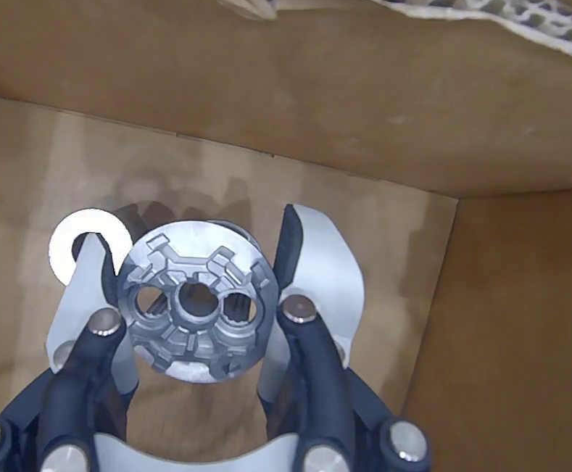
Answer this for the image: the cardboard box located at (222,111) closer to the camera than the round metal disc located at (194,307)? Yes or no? no
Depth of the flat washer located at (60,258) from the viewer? approximately 143 millimetres
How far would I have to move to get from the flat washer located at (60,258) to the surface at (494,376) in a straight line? approximately 212 millimetres
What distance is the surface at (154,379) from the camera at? approximately 208 millimetres
